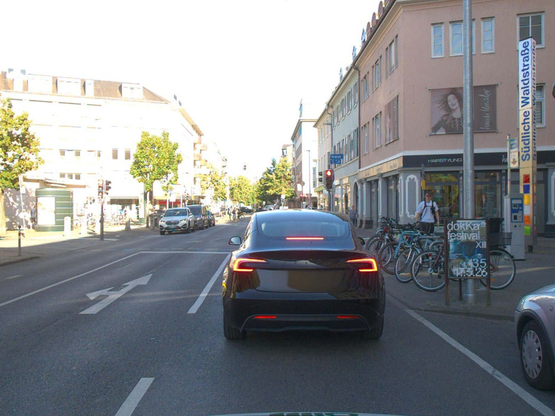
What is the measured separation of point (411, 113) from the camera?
2722 cm

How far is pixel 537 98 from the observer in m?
17.0

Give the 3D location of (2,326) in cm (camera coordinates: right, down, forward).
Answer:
(-361, 149, 743)

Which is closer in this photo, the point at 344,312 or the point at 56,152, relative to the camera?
the point at 344,312

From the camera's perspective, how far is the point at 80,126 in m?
79.7

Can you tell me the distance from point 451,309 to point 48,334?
5.49 metres

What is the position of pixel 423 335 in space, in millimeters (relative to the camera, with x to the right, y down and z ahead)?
(1754, 1458, 6723)

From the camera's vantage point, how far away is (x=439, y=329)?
6.94m

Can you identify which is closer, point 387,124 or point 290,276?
point 290,276

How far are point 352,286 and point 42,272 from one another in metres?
10.9

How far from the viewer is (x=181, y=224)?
113 feet

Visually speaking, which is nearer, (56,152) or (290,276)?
(290,276)

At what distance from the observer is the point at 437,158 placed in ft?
87.7

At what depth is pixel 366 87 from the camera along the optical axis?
124ft

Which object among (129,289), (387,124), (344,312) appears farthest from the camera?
(387,124)

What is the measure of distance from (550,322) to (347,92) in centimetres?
4227

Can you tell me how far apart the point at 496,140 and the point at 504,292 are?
1797 cm

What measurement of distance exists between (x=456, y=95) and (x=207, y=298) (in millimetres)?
20713

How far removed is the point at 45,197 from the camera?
36230mm

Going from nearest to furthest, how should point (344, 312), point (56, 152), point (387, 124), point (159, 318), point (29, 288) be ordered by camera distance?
point (344, 312)
point (159, 318)
point (29, 288)
point (387, 124)
point (56, 152)

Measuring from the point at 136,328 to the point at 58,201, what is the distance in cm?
3209

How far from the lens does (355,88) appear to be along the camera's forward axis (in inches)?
1657

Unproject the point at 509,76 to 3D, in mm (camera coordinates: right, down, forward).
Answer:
(10717, -5799, 25750)
